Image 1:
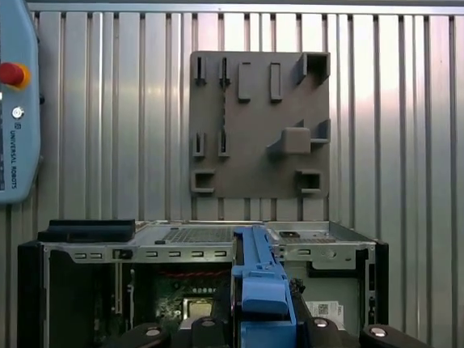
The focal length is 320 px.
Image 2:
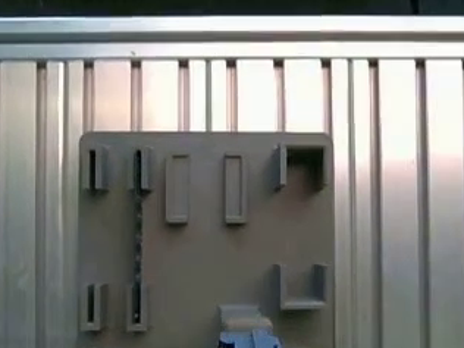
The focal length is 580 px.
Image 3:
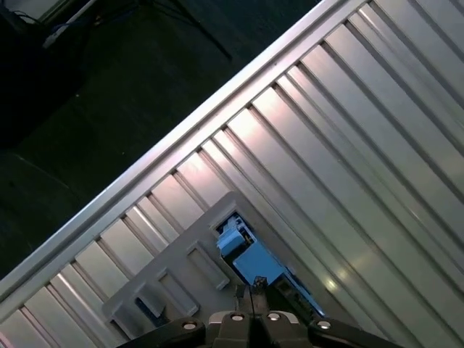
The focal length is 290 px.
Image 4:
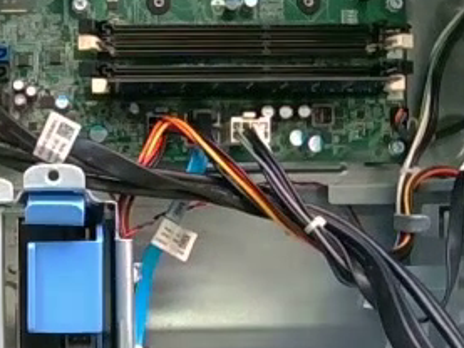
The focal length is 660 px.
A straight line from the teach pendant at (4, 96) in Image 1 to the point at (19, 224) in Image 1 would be 0.18 metres long.
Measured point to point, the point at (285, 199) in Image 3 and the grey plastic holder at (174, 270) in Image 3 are 0.15 metres apart.
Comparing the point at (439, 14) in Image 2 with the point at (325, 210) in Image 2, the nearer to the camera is the point at (325, 210) in Image 2.
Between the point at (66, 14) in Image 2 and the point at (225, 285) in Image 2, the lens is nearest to the point at (225, 285) in Image 2.
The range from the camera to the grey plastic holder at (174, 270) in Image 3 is 0.33 metres.
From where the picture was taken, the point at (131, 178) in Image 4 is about 0.26 metres away.
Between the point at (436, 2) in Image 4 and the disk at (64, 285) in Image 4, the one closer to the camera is the disk at (64, 285) in Image 4.
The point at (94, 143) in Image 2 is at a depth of 0.47 metres.
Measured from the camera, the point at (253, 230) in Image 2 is 0.47 metres away.
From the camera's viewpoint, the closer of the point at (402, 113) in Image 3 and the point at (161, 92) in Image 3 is the point at (402, 113) in Image 3.
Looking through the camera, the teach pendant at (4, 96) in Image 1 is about 0.44 metres away.
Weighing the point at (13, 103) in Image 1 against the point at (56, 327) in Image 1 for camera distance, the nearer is the point at (56, 327) in Image 1.
